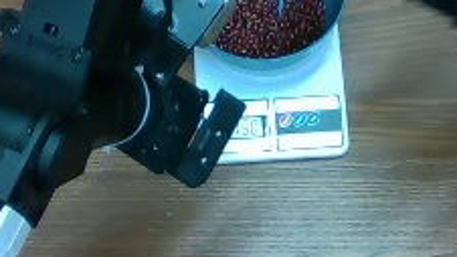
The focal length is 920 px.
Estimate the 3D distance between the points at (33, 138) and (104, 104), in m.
0.100
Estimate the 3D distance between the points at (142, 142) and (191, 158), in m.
0.035
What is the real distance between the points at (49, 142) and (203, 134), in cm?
18.3
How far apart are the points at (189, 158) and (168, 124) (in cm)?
3.3
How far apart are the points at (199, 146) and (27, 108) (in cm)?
19.6
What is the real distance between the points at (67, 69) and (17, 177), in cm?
8.0
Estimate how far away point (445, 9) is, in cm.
71.4
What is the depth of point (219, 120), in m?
0.614
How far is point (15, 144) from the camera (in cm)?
42.7
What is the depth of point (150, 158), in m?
0.605
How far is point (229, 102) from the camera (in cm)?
61.1
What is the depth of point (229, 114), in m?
0.612
